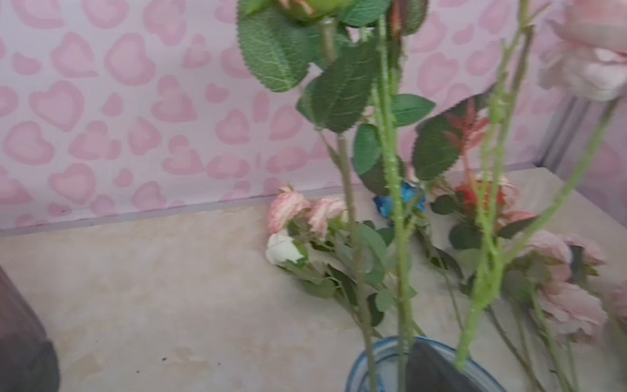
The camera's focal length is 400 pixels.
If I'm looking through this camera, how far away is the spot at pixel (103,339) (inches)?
about 18.3 inches
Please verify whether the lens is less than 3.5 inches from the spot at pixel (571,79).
nope
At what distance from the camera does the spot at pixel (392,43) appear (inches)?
about 9.2 inches
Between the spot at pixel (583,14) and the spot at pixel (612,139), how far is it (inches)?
about 29.1 inches
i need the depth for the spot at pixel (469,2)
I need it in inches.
about 25.4 inches
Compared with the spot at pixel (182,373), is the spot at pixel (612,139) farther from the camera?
yep
